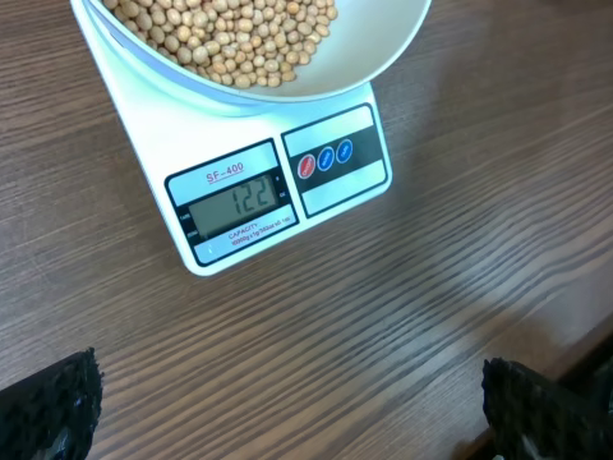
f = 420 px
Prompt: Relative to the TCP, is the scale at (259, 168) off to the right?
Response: no

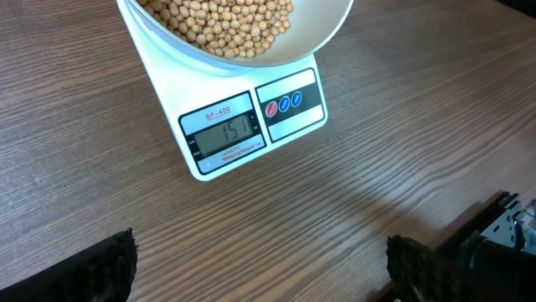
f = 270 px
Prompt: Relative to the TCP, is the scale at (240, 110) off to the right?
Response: no

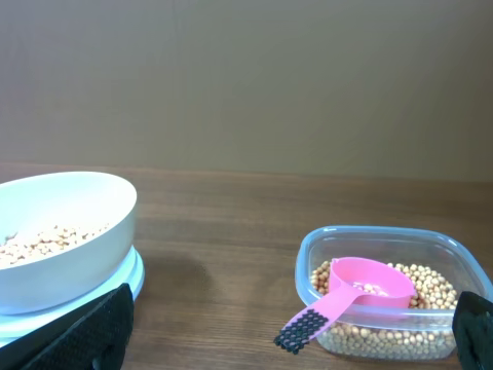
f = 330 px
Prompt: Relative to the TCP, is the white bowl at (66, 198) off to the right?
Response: no

